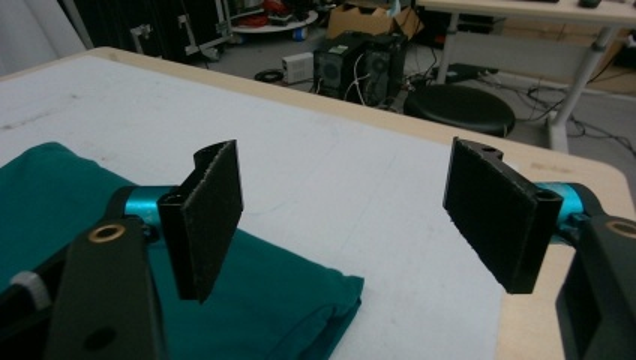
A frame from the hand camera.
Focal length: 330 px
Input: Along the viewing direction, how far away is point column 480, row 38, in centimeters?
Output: 156 centimeters
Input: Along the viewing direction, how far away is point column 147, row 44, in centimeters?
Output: 194 centimeters
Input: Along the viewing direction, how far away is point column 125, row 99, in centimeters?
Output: 50 centimeters
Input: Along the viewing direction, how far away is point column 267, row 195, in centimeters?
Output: 33 centimeters
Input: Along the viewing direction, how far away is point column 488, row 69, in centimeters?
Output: 224 centimeters
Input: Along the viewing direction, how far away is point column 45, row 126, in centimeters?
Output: 44 centimeters
